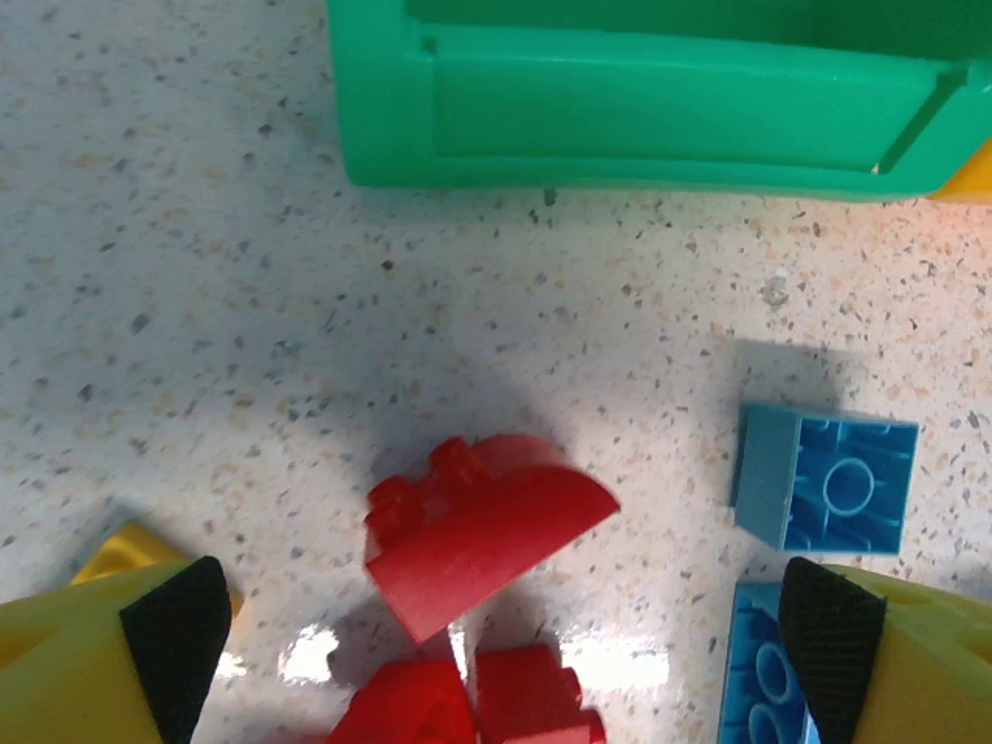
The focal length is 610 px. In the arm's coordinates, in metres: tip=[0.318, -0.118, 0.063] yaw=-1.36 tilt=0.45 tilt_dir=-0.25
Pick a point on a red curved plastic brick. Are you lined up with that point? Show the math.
Red curved plastic brick: pixel (473, 543)
Going straight down, the gripper lands at: (479, 541)
Offset right in the image: about -0.001 m
Offset up in the image: about 0.000 m
Image right, in the arm's axes = (cos(yaw), sin(yaw)) = (cos(-1.36), sin(-1.36)) = (0.209, -0.978)
Image up, in the arm's axes = (-sin(yaw), cos(yaw)) = (0.978, 0.209)
Move = offset right * image right + offset up * image up = -0.001 * (0.209, -0.978) + 0.000 * (0.978, 0.209) = (0.000, 0.001) m
Goal = tip + move = (0.318, -0.118) + (0.000, 0.001) = (0.318, -0.117) m
Length of the move = sqrt(0.000^2 + 0.001^2) = 0.001 m
Lined up (within 0.02 m)? 0.001 < 0.02, so yes
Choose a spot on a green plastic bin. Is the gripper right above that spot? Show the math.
Green plastic bin: pixel (620, 109)
Going straight down, the gripper lands at: (479, 541)
Offset right in the image: about 0.023 m
Offset up in the image: about 0.079 m
Image right, in the arm's axes = (cos(yaw), sin(yaw)) = (cos(-1.36), sin(-1.36)) = (0.209, -0.978)
Image up, in the arm's axes = (-sin(yaw), cos(yaw)) = (0.978, 0.209)
Move = offset right * image right + offset up * image up = 0.023 * (0.209, -0.978) + 0.079 * (0.978, 0.209) = (0.082, -0.006) m
Goal = tip + move = (0.318, -0.118) + (0.082, -0.006) = (0.400, -0.124) m
Length of the move = sqrt(0.082^2 + (-0.006)^2) = 0.082 m
Lined up (within 0.02 m)? 0.082 >= 0.02, so no
